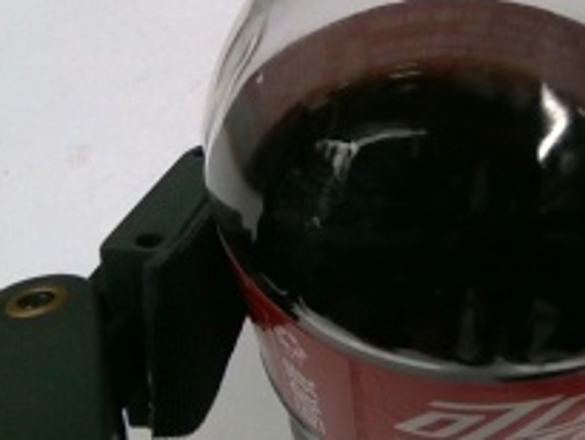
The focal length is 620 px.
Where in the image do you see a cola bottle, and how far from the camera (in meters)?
(472, 215), 0.062 meters

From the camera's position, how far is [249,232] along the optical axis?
7.6cm

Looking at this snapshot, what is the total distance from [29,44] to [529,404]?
0.31m

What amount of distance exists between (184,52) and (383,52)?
0.850 ft

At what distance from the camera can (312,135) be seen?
0.226 ft

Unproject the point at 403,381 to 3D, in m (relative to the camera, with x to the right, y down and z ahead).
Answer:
(0.012, 0.018, 0.069)

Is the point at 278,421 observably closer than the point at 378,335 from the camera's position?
No

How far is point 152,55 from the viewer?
0.31 meters

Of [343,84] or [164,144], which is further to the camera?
[164,144]

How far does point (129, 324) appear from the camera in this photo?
8.3cm

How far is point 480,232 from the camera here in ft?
0.20

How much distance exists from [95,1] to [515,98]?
0.32 meters

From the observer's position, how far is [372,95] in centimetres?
6.6

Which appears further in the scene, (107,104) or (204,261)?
(107,104)

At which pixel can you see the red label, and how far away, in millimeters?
(443, 410), 71 millimeters

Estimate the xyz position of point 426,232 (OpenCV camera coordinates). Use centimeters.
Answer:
(1.4, 0.1, 6.4)

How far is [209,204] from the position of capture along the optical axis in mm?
91

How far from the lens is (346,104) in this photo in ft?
0.22

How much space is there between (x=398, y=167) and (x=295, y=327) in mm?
22
